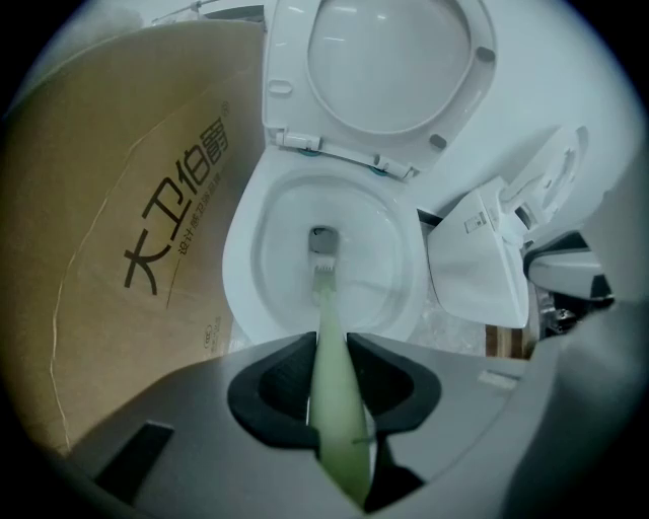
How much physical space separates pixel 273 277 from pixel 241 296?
0.100 meters

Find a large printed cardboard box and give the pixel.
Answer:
[132, 253]

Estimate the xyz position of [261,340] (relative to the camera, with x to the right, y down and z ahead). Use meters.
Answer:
(-0.081, 0.102, 0.169)

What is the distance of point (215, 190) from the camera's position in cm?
27.6

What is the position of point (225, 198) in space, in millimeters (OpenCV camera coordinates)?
(-247, -148, 322)

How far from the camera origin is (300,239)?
0.405 metres

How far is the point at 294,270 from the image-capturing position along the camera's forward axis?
0.355m

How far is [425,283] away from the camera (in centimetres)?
25.3

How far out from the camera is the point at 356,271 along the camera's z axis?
0.388 m

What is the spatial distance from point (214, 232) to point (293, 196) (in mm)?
204

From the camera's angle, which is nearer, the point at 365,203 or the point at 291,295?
the point at 291,295

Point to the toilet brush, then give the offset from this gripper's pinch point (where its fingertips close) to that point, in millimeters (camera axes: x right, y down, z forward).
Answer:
(327, 325), offset (-7, 2, 10)

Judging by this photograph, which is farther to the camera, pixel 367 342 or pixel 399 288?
pixel 399 288

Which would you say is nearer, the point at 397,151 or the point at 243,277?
the point at 243,277

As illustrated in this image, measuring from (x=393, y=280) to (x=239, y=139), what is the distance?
50.1 centimetres

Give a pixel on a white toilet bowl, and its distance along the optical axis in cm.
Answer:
[243,253], 20.1 cm

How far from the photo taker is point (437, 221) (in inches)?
32.90

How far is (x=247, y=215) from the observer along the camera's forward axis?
220 millimetres

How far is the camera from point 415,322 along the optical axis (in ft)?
0.735

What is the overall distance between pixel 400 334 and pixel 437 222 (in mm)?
937
